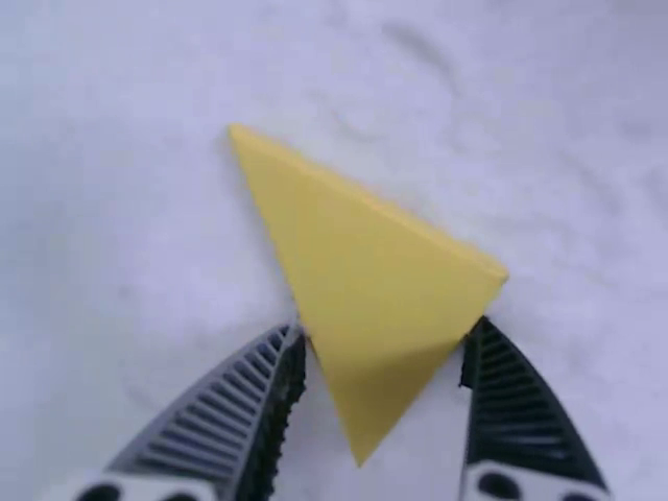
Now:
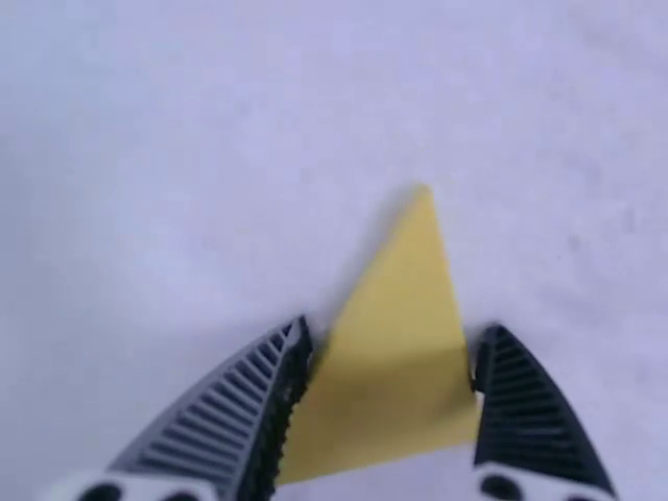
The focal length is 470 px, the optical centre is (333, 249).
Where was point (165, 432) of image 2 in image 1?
on the gripper
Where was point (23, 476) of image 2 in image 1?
out of view
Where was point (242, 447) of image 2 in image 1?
on the gripper
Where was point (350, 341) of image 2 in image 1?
hidden
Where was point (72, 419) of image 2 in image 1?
out of view
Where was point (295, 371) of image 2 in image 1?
on the gripper
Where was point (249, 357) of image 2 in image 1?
on the gripper
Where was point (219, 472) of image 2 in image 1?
on the gripper
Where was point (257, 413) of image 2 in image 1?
on the gripper
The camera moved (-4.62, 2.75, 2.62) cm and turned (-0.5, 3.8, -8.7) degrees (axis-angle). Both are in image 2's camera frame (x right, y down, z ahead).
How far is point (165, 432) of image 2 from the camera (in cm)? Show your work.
Same point in image 1: it moves with the camera, so can't triangulate
Estimated depth ≈ 8.7 cm
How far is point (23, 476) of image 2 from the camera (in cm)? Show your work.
Same point in image 1: out of view, so can't triangulate
Estimated depth ≈ 14.6 cm
